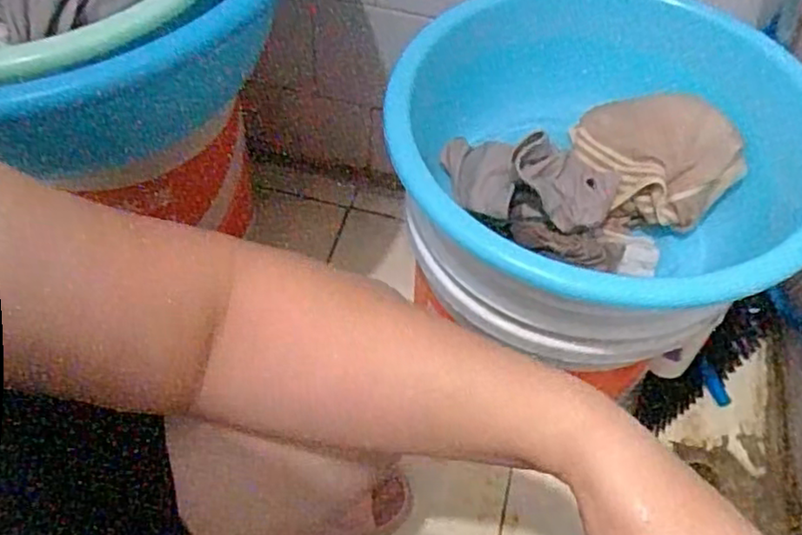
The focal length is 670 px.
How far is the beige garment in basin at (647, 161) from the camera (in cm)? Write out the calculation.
Opposite edges: (571, 146), (743, 147)
Real span ≈ 14.7 cm
Span in the image = √((743 - 571)² + (147 - 146)²) = 172 px
Depth = focal length · real span / span in the image = 670 · 14.7 / 172 = 57.3 cm
